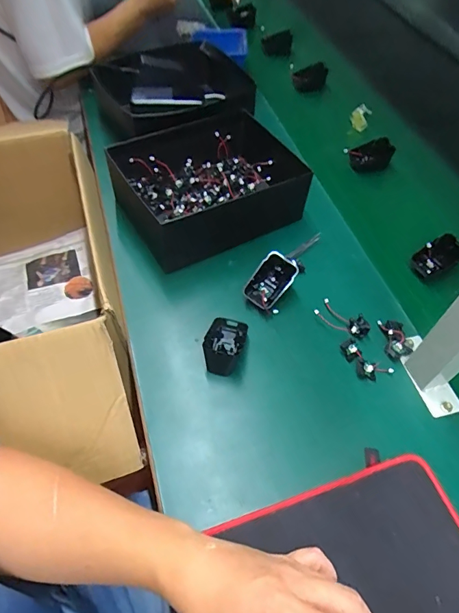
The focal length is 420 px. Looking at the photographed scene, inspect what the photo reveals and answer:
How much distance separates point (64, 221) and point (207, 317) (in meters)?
0.372

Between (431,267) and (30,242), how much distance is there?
2.184 feet

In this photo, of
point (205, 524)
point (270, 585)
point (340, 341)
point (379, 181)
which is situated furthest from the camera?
point (379, 181)

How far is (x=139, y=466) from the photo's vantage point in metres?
0.481

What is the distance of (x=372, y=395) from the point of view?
48.2 centimetres

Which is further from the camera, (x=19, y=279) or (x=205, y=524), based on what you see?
(x=19, y=279)

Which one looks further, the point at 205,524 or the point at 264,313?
the point at 264,313

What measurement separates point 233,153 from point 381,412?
1.486 ft

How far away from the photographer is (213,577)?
319 mm

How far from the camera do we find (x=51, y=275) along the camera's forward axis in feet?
2.409

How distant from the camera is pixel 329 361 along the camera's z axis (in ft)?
1.656

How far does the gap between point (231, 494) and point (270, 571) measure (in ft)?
0.352

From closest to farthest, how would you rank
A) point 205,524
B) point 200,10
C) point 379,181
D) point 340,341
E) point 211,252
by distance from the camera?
point 205,524, point 340,341, point 211,252, point 379,181, point 200,10

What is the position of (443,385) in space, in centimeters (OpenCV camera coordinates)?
(24.5, 9.0, 47.9)

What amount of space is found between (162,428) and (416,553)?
272 mm

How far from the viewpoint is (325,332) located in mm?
519

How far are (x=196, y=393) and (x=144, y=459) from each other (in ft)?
0.329

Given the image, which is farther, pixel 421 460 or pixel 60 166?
pixel 60 166

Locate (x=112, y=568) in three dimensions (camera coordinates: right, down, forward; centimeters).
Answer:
(-9.6, 21.3, 34.1)

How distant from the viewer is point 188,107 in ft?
2.119

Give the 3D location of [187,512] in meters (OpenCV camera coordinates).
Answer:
(-0.041, 0.200, 0.407)

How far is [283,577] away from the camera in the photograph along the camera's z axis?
316 millimetres

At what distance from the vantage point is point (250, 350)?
509mm
